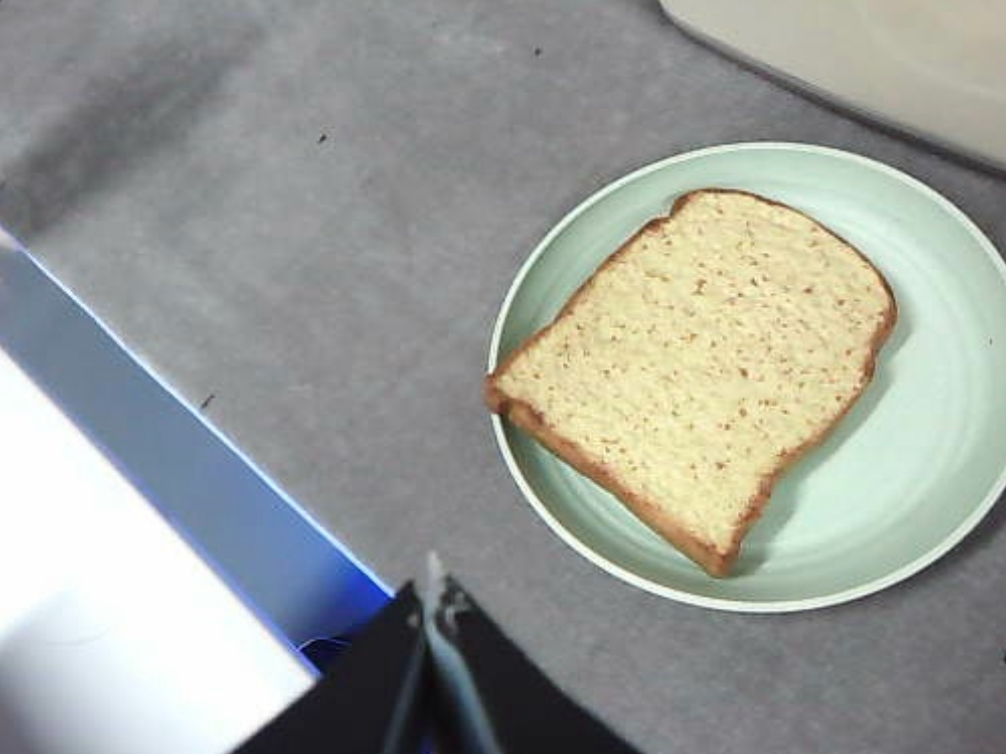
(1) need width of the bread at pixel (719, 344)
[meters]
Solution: 0.109 m.
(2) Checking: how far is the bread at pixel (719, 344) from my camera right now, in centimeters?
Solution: 35.3 cm.
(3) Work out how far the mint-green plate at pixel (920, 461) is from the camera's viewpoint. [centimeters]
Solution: 33.8 cm.
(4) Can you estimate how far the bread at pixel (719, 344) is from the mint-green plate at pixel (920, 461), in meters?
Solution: 0.084 m.
